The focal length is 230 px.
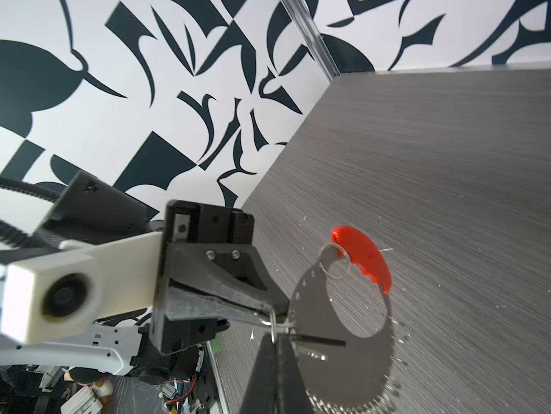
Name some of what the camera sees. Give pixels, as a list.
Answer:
- keyring (343,361)
- thin black key (321,341)

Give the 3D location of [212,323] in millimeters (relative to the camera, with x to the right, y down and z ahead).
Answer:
(-51, 89, 190)

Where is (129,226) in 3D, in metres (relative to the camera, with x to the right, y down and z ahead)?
(-0.130, 0.016, 0.211)

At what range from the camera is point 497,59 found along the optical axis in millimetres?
407

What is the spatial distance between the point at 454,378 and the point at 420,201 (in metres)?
0.22

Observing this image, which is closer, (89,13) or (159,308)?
(159,308)

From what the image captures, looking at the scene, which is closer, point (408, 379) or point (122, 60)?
point (408, 379)

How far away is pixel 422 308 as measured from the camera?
29.6cm

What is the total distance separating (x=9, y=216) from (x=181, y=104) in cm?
44.9

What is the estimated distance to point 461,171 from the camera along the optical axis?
343mm

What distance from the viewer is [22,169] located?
0.51 meters

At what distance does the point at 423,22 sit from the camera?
1.469 ft

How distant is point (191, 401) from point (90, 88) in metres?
0.65

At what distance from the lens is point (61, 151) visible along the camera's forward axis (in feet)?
1.75

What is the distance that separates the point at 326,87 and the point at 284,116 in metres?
0.17

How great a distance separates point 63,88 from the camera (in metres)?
0.50

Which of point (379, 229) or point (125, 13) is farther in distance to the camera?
point (125, 13)

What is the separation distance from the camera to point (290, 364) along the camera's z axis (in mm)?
73
